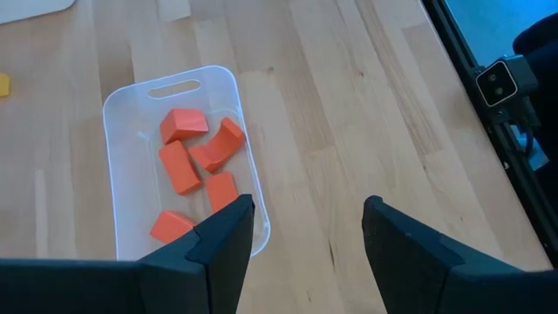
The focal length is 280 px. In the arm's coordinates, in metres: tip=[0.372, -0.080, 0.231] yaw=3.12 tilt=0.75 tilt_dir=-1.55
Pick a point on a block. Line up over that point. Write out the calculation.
Block: at (173, 153)
Where the gripper would land: (298, 255)
Offset right in the image: about -0.149 m
Offset up in the image: about 0.113 m
Image right, in the arm's axes = (cos(yaw), sin(yaw)) = (cos(3.12), sin(3.12)) = (-1.000, 0.022)
Image up, in the arm's axes = (-sin(yaw), cos(yaw)) = (-0.022, -1.000)
Move = offset right * image right + offset up * image up = -0.149 * (-1.000, 0.022) + 0.113 * (-0.022, -1.000) = (0.147, -0.116) m
New position = tip + move = (0.372, -0.080) + (0.147, -0.116) = (0.519, -0.196) m
Distance to move = sqrt(0.147^2 + (-0.116)^2) = 0.187 m
Lined up before moving (within 0.02 m)? 0.187 >= 0.02, so no
